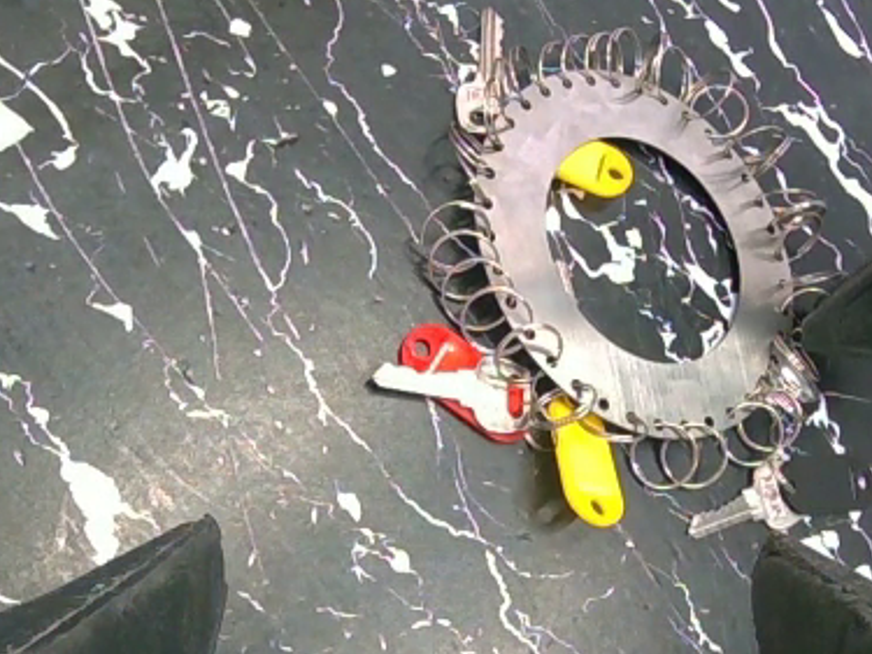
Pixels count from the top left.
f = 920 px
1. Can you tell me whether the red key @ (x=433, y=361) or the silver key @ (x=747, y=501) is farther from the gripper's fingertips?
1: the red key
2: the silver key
2
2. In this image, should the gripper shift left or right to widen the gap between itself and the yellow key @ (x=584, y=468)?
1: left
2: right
1
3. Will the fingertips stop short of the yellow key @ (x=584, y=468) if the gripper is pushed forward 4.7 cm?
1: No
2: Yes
2
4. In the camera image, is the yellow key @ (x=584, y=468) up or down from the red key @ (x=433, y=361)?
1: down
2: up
1
